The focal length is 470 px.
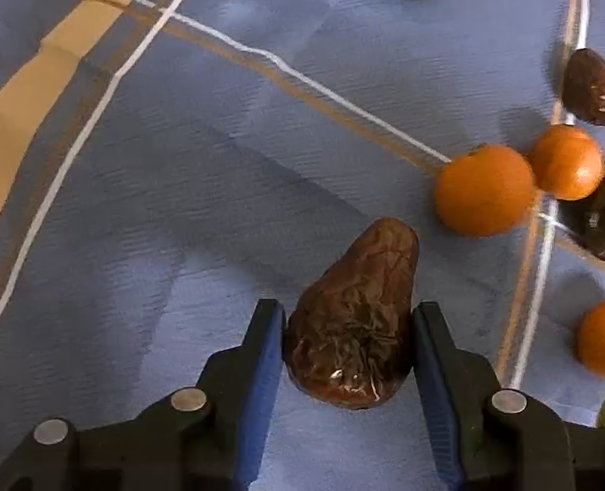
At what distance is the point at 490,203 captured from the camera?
158mm

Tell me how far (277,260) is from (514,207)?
90mm

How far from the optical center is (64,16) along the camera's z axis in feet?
0.577

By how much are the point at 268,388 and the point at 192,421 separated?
0.076 ft

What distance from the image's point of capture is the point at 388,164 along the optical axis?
18.4 centimetres

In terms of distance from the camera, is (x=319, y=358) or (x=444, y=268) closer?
(x=319, y=358)

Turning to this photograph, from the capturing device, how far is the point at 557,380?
17.6cm

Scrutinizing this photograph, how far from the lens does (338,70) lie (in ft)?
0.624

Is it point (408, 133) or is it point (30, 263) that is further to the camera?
point (408, 133)

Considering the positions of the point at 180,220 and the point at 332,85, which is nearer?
the point at 180,220

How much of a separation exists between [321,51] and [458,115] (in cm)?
6.8

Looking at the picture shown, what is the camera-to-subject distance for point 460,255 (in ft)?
0.594

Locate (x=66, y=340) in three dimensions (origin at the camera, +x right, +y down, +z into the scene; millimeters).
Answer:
(-86, 36, 151)

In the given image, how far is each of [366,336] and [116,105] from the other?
134 mm

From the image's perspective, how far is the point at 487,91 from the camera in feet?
0.658

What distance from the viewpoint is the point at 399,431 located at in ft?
0.533

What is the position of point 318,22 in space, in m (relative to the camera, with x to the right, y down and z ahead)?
(0.006, -0.101, 0.194)
